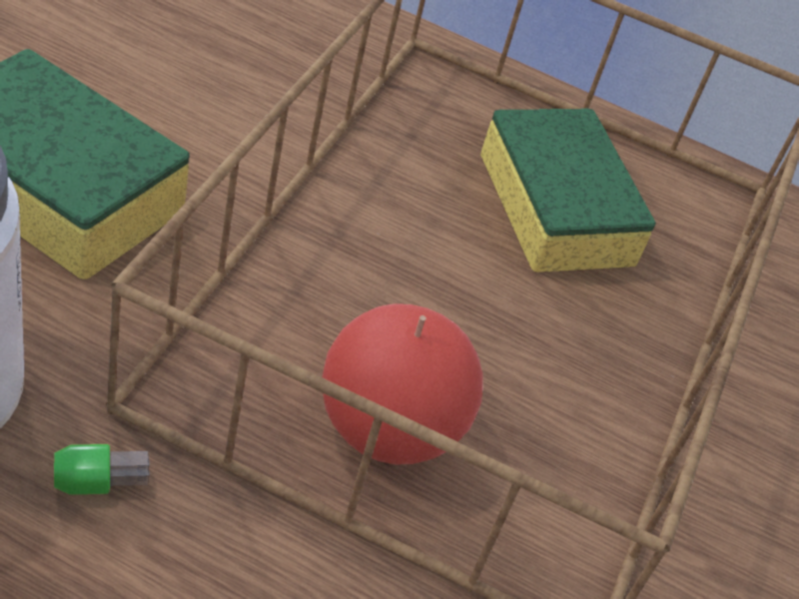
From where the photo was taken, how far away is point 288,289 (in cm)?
58.8

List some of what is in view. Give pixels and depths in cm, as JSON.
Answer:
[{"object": "plug", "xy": [98, 469], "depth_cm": 48.3}]

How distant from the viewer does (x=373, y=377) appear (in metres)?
0.490

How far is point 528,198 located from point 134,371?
0.218 m

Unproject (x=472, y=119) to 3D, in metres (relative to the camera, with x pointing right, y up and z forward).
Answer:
(0.041, 0.101, 0.705)

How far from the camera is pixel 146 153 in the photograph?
57.6 centimetres

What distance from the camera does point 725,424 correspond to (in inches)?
22.94

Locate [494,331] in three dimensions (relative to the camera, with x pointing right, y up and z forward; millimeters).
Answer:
(45, -15, 595)

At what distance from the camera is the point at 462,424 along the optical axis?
0.504 m

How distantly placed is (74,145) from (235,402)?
0.166 metres

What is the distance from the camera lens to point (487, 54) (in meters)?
0.751

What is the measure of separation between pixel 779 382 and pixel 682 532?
11.4cm

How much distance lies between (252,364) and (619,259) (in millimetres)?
201

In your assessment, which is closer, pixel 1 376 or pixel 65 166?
pixel 1 376

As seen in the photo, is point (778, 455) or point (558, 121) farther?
point (558, 121)

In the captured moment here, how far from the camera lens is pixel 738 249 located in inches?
26.14

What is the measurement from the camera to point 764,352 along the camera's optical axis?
0.621 m

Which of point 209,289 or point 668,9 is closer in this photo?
point 209,289
